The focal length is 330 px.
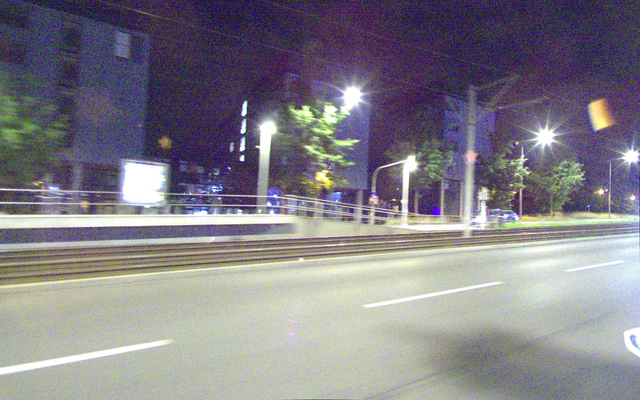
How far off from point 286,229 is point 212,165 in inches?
1660

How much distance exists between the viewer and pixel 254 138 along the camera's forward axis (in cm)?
5444

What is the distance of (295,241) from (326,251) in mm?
3678

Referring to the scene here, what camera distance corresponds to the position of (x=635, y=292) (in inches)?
226

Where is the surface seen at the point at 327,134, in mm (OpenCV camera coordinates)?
(523, -6525, 32612)

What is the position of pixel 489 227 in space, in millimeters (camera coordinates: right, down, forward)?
(11026, 1588, 21718)

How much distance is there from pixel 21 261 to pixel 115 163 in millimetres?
32774

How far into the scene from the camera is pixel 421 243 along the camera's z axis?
11.3m

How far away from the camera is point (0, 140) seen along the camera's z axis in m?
18.9

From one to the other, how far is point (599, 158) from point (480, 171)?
55129 millimetres

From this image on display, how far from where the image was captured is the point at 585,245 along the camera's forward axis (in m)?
12.2

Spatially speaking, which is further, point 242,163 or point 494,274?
point 242,163

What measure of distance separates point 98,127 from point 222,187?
882 inches

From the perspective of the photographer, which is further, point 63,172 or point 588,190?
point 588,190

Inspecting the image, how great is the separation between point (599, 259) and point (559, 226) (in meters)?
17.1

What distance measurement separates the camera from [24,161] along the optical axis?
20.7 m

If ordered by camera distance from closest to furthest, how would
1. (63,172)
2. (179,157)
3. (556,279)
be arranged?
(556,279)
(63,172)
(179,157)

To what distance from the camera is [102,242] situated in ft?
39.4

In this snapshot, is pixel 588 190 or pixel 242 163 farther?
pixel 588 190

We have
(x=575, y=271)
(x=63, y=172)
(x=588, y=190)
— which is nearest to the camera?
(x=575, y=271)

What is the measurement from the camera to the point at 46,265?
737cm

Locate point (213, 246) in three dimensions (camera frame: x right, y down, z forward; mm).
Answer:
(-3723, 1443, 11195)

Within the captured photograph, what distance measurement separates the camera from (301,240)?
12.9 meters
